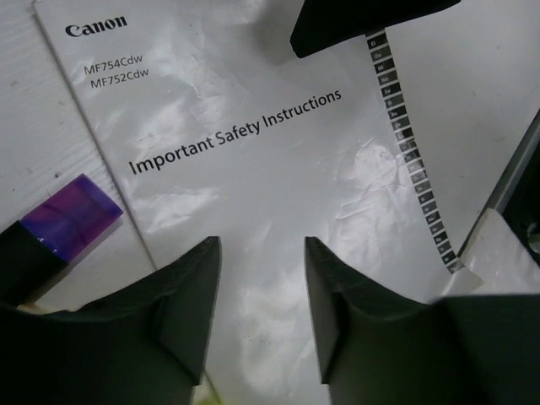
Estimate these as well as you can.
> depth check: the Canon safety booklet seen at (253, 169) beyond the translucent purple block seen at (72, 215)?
yes
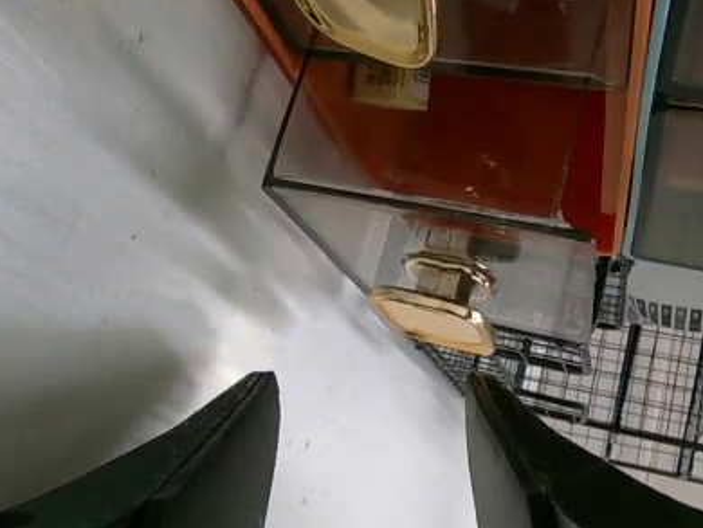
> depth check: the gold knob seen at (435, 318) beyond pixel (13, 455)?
yes
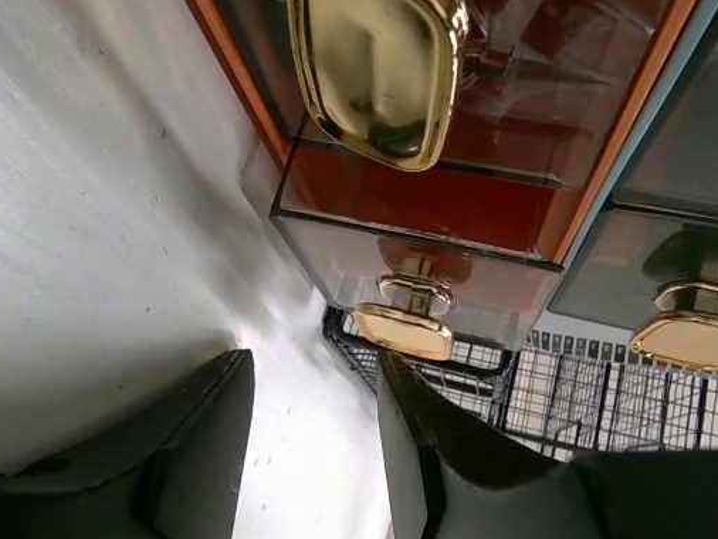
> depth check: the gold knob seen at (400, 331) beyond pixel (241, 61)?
yes
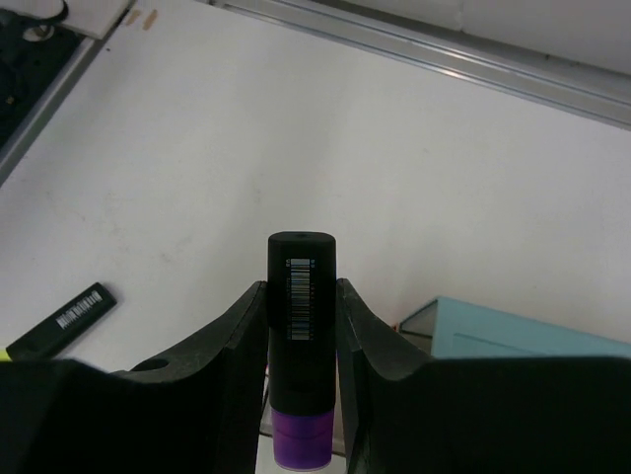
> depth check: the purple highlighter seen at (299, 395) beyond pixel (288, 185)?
no
